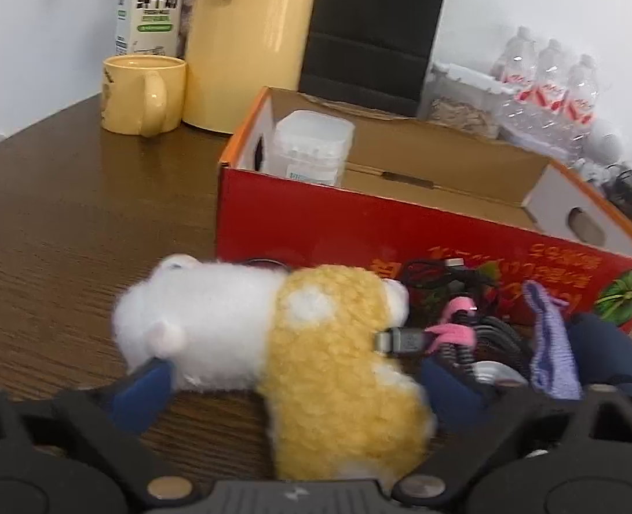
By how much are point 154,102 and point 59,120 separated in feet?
0.54

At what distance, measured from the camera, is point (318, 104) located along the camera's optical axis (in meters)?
0.41

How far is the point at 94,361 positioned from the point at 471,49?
68.4 centimetres

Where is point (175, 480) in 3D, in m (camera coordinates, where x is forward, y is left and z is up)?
(0.061, 0.022, -0.036)

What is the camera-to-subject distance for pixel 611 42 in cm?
56.5

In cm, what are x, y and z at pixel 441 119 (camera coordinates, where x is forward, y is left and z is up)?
(56.2, -17.4, 19.0)

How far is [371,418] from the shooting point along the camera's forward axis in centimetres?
12.5

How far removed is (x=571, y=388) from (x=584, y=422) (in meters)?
0.10

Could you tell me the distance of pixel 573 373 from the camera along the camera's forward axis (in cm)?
16.4

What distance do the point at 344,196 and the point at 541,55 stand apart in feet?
1.96

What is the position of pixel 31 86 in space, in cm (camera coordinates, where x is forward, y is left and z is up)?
(68.9, 57.2, 34.6)

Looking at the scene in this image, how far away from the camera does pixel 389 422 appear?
125 millimetres

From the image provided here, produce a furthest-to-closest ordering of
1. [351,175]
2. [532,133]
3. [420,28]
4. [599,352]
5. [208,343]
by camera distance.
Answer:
[532,133] > [420,28] > [351,175] > [599,352] > [208,343]

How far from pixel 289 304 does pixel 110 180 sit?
249 millimetres

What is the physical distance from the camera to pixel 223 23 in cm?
40.2

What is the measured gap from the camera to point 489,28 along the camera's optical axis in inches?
23.39

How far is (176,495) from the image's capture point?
2.24 inches

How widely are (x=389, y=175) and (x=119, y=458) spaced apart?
416mm

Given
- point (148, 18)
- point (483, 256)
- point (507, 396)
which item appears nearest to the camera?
point (507, 396)

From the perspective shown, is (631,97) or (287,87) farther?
(631,97)

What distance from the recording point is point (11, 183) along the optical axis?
29.7cm

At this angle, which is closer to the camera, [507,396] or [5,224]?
[507,396]
